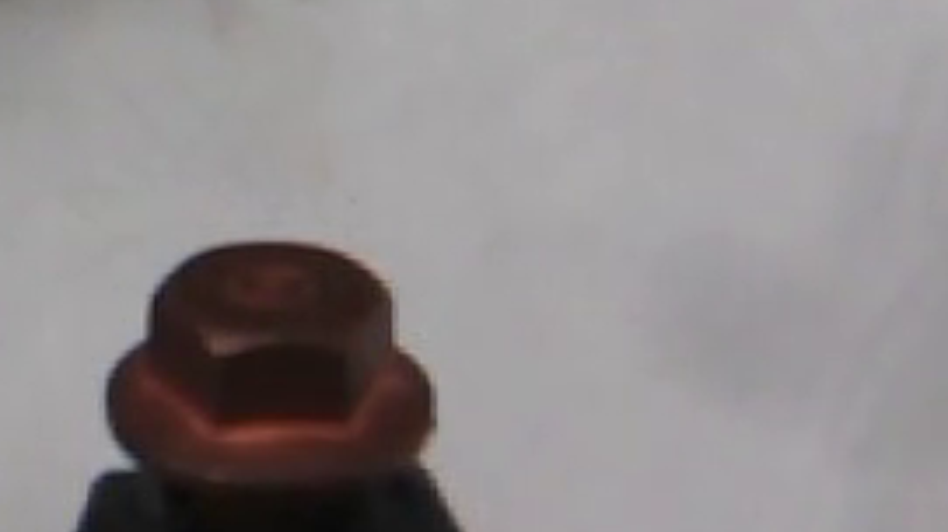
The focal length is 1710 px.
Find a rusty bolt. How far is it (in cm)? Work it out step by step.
Pixel: (274, 379)
Endpoints: (271, 246), (271, 484)
Apparent span = 484 - 246 = 238 px
True span ≈ 1.4 cm
Depth = focal length · true span / apparent span = 1710 · 1.4 / 238 = 10.1 cm
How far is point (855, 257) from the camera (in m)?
0.344
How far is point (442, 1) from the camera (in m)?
0.361
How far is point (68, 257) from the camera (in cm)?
35.4
